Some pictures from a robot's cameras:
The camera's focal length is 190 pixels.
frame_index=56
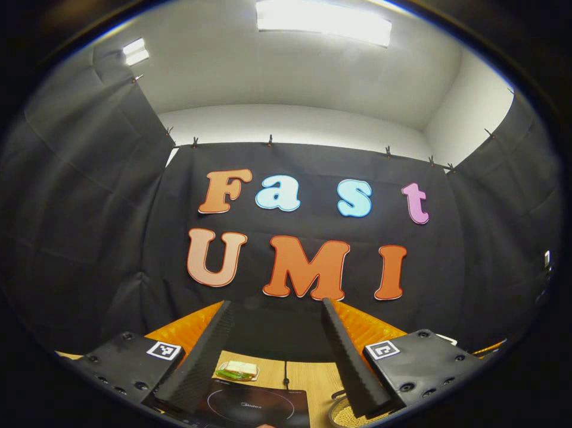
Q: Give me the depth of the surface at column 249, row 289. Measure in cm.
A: about 80.0 centimetres
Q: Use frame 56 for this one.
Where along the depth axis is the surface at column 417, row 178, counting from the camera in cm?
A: about 95.2 centimetres
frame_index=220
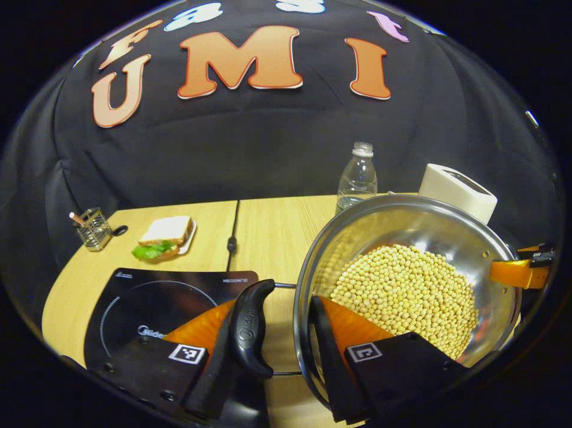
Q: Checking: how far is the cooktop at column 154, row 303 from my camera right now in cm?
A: about 18.9 centimetres
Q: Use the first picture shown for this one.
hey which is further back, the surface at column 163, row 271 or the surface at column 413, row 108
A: the surface at column 413, row 108
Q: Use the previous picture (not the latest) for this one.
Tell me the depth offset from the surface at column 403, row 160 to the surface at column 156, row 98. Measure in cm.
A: about 105.0 centimetres
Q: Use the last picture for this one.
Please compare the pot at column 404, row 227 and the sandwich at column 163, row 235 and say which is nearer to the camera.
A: the pot
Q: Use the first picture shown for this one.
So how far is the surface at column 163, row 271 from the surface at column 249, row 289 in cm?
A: about 53.0 centimetres
